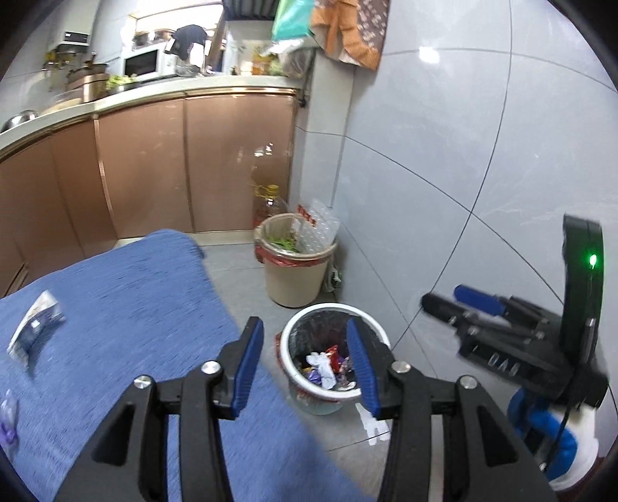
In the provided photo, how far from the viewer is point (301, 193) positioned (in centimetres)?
88.6

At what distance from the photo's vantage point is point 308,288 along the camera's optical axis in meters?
0.845

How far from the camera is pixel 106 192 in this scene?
789 millimetres

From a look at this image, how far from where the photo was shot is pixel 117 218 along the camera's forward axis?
0.891m

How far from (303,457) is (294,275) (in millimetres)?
634

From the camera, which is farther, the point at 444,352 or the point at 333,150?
the point at 333,150

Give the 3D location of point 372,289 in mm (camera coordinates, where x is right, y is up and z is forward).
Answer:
(194, -87, 669)

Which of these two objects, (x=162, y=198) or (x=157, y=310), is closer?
(x=157, y=310)

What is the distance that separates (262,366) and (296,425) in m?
0.078

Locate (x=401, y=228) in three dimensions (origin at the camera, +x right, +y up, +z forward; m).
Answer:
(0.224, 0.073, 0.520)

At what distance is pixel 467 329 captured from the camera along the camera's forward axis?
11.9 cm

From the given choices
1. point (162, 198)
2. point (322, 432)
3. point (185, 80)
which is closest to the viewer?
point (322, 432)

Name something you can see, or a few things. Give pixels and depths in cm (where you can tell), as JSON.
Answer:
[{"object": "white bin", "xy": [332, 309], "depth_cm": 58.3}, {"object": "purple scrap", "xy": [9, 421]}, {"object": "beige bin", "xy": [296, 270], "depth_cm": 76.7}, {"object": "blue cloth", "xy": [116, 309], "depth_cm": 25.0}]

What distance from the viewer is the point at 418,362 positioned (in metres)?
0.460

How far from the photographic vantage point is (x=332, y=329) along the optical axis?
2.012ft

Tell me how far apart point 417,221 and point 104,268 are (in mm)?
618

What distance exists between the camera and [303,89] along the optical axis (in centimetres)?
68.2

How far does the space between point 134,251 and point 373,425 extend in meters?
0.741
